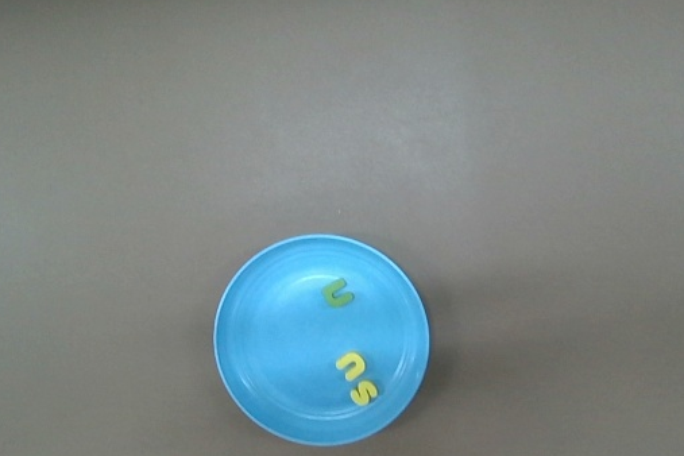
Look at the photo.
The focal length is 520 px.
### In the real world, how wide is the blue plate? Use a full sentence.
The blue plate is roughly 19.6 cm across.

